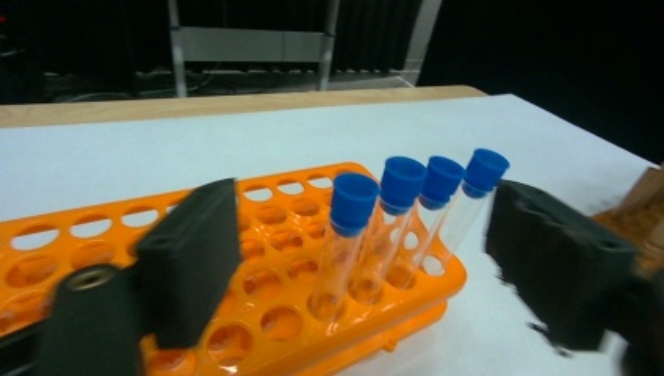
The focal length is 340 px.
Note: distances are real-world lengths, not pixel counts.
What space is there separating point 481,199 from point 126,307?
0.148m

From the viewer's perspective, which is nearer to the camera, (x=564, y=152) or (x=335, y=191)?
(x=335, y=191)

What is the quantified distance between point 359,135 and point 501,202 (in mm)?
328

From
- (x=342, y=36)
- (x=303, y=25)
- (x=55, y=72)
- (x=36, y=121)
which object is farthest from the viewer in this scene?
(x=342, y=36)

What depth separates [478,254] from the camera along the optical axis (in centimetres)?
27.6

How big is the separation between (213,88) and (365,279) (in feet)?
6.630

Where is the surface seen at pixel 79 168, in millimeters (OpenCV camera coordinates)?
(-210, -17, 280)

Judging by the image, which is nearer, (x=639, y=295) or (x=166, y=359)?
(x=639, y=295)

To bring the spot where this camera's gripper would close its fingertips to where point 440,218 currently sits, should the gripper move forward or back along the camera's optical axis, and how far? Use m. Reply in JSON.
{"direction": "forward", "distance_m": 0.043}

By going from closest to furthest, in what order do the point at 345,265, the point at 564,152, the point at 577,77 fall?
the point at 345,265 < the point at 564,152 < the point at 577,77

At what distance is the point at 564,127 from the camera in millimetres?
556

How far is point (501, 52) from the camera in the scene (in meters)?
1.194

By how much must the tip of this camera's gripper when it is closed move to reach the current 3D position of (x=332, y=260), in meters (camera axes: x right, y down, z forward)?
(-0.009, 0.021, 0.021)

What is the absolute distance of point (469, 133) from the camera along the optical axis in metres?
0.469

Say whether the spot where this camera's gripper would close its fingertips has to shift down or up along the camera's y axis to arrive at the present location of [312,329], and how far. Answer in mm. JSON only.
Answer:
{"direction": "down", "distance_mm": 54}

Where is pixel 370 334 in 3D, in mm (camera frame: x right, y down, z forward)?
(18, 70, 162)

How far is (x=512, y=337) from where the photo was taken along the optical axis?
0.218 metres

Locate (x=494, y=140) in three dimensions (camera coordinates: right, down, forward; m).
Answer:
(0.223, -0.067, 0.467)

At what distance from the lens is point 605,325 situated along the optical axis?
0.066 meters

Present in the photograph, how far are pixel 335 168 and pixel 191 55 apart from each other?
1.607 metres

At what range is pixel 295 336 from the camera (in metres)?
0.146

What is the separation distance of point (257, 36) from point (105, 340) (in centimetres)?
181.9

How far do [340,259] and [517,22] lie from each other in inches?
51.40

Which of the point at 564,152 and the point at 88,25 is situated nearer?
the point at 564,152

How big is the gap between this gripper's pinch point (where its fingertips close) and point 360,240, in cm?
1.9

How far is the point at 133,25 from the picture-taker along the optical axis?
1785 millimetres

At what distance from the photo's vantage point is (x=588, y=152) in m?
0.489
